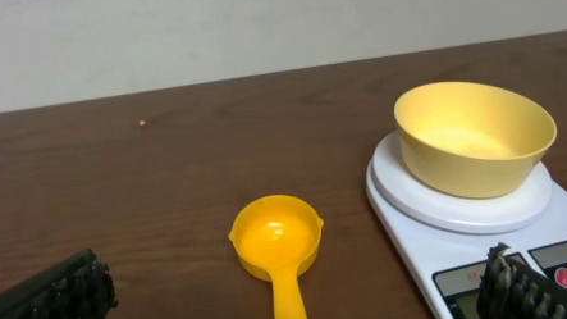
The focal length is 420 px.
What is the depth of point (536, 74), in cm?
58.0
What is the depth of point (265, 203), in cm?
32.9
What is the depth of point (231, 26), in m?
0.58
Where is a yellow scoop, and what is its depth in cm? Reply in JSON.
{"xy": [274, 236], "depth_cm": 33.0}
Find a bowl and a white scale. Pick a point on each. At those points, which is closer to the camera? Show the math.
Bowl: pixel (479, 132), depth: about 36.6 cm
White scale: pixel (444, 228), depth: about 29.7 cm
Compare the depths: 29.7 < 36.6
Closer: white scale
